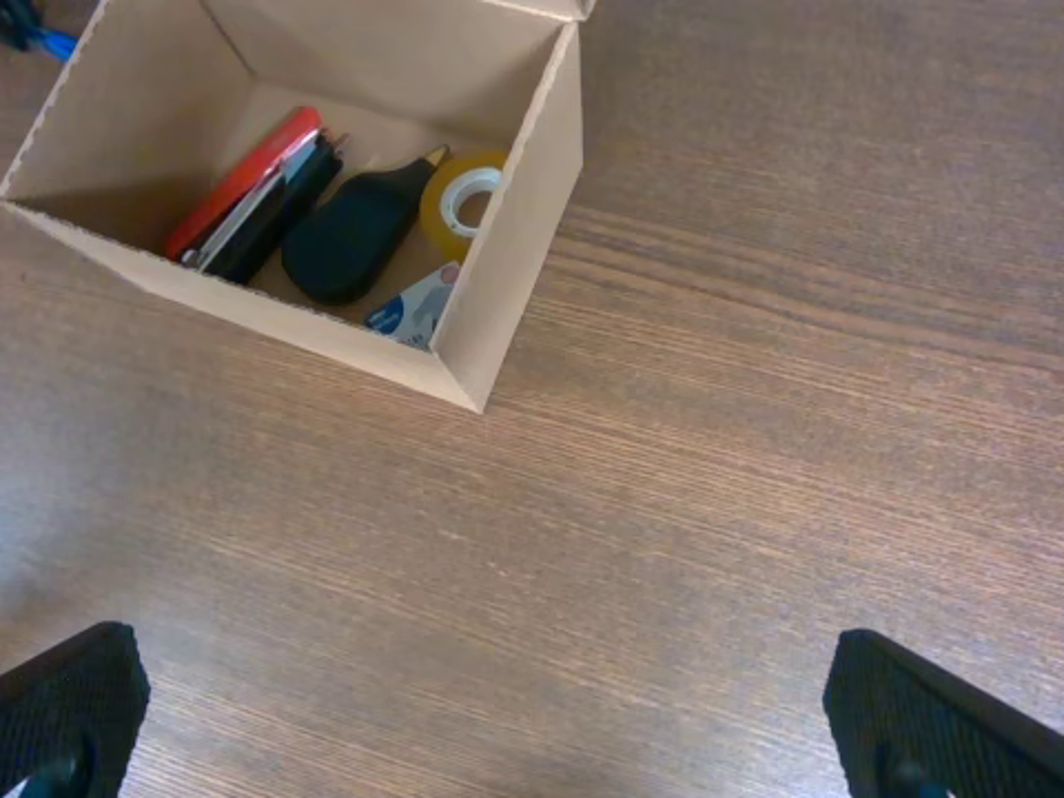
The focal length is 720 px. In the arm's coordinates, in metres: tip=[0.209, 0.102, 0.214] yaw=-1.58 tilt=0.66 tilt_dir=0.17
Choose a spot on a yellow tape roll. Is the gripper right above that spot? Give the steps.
Yellow tape roll: at (466, 178)
Where the gripper would land: (560, 591)
Offset right in the image ~ -0.041 m
Offset up in the image ~ 0.189 m
Image right, in the arm's axes = (cos(yaw), sin(yaw)) = (cos(-1.58), sin(-1.58)) = (-0.009, -1.000)
Image up, in the arm's axes = (-sin(yaw), cos(yaw)) = (1.000, -0.009)
Move = offset right * image right + offset up * image up = -0.041 * (-0.009, -1.000) + 0.189 * (1.000, -0.009) = (0.189, 0.039) m
New position = tip + move = (0.209, 0.102) + (0.189, 0.039) = (0.398, 0.141) m
Length of the move = sqrt(0.189**2 + 0.039**2) = 0.193 m
Lined up (within 0.02 m)? 0.193 >= 0.02, so no
